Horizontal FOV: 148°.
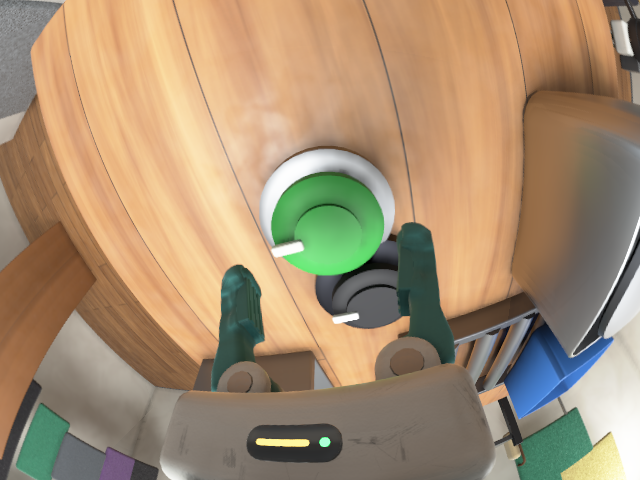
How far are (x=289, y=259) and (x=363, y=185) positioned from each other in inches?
2.90

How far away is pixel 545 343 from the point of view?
209 millimetres

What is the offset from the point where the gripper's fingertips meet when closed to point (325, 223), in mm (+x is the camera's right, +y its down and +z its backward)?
(1, -21, -33)

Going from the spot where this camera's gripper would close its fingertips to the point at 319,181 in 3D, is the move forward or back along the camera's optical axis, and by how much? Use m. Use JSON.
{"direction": "forward", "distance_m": 0.025}

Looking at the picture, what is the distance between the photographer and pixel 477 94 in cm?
14.1

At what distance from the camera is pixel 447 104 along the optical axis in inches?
5.86

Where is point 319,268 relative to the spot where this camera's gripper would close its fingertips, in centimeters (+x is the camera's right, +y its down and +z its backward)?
(-0.2, 1.0, -5.7)

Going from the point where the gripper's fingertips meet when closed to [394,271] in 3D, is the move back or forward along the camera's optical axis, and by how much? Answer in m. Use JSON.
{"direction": "forward", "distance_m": 0.064}

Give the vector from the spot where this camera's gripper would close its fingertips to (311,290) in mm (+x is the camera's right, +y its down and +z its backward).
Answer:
(-10, 39, -119)

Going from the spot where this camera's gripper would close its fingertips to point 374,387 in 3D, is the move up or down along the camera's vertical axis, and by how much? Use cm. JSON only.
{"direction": "down", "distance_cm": 1.8}

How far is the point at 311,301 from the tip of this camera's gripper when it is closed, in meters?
0.138

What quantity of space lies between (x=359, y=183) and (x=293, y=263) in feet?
0.245

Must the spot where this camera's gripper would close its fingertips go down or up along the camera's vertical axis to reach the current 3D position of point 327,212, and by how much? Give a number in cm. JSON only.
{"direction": "up", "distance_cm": 2.8}

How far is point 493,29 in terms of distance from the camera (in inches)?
4.28

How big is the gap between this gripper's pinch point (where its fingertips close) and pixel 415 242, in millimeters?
46

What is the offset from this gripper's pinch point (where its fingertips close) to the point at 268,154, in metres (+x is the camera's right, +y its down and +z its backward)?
(-0.040, -0.074, -0.050)

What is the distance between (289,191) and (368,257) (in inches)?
2.91

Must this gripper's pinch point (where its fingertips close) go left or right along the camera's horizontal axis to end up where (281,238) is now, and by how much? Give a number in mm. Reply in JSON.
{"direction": "left", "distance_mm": 28}

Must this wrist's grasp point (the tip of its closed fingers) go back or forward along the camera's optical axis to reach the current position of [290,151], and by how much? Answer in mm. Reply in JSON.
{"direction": "forward", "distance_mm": 49}

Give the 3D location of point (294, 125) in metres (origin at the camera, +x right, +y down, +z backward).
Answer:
(-0.018, -0.081, -0.162)
